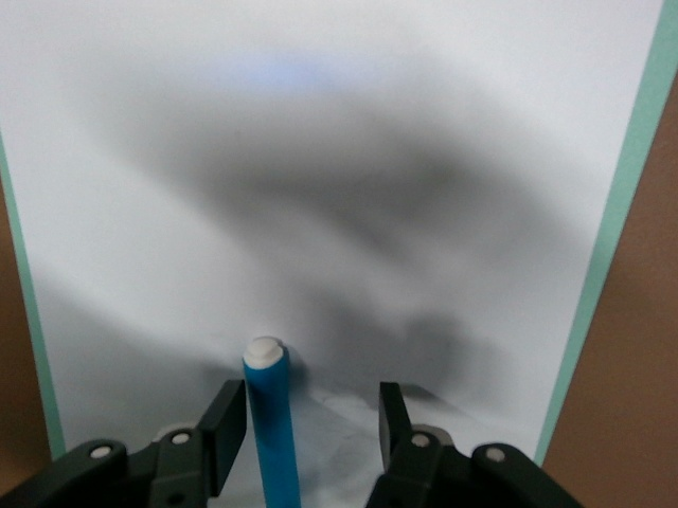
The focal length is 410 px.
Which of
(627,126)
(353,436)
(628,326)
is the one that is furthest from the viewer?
(353,436)

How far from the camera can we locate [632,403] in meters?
0.161

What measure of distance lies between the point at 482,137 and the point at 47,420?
22.2cm

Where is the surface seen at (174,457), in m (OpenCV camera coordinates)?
(-0.044, 0.053, 0.108)

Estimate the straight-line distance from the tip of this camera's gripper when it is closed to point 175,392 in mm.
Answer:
62

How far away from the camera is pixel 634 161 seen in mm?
132

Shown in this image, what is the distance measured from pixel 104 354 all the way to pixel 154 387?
0.083 ft

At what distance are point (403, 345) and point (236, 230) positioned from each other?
0.253ft

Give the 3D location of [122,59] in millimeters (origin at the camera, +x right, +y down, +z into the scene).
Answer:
(-73, -65, 135)

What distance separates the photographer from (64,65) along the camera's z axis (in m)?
0.137

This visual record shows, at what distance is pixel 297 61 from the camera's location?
131mm

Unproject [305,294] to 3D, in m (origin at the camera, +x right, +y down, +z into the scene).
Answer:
(-0.014, 0.015, 0.156)

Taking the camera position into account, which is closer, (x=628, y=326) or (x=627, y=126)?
(x=627, y=126)

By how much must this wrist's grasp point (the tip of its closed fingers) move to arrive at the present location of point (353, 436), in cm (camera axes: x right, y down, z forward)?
(1.6, 1.8, 1.2)

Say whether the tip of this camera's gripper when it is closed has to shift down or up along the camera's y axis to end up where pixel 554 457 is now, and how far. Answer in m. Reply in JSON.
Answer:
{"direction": "down", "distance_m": 0.026}

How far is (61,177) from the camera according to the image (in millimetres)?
149

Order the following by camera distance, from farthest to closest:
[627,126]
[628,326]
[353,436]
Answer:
[353,436], [628,326], [627,126]

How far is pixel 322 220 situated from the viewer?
0.480 ft

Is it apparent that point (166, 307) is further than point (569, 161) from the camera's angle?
Yes

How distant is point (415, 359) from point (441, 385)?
0.053ft

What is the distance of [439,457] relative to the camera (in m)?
0.108

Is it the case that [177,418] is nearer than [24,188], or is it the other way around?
[24,188]

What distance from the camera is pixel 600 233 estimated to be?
140 millimetres

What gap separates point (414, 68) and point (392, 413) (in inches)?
4.33

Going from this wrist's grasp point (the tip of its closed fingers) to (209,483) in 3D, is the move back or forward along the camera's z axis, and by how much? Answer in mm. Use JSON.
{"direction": "back", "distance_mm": 48}

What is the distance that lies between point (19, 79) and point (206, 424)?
13.2 cm

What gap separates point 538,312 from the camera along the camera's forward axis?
15.1cm
